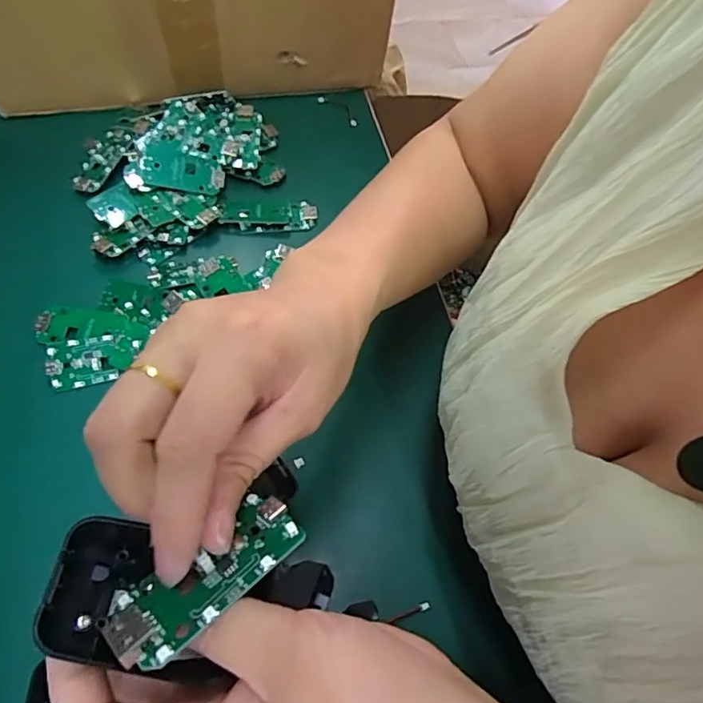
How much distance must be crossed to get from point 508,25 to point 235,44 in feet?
6.955

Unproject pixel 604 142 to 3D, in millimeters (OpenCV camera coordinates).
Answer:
(92, -76, 204)

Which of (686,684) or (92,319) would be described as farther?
(92,319)

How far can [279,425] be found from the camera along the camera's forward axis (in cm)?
18.3

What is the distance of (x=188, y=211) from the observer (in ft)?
1.365

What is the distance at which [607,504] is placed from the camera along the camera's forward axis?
170 mm

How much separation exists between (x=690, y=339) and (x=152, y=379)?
0.536ft

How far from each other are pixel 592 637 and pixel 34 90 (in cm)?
54.7

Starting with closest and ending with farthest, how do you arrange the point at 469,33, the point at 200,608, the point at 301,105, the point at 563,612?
the point at 200,608 → the point at 563,612 → the point at 301,105 → the point at 469,33

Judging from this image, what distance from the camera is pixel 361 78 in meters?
0.524

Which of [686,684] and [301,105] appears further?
[301,105]

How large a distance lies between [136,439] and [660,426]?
171 mm

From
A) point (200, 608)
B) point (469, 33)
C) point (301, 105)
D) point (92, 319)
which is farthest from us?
point (469, 33)

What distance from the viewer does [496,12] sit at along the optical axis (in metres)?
2.198

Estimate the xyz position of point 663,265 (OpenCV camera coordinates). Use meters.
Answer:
(0.092, -0.025, 0.165)

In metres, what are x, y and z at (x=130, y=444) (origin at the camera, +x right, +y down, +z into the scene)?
(-0.066, 0.028, 0.154)

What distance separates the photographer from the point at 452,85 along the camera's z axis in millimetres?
1925

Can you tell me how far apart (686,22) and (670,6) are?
11 mm

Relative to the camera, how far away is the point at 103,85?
468 millimetres

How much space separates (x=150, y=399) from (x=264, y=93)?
0.436 m

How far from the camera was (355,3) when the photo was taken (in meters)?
0.461

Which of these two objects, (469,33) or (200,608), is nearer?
(200,608)

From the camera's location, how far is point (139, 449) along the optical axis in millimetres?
156
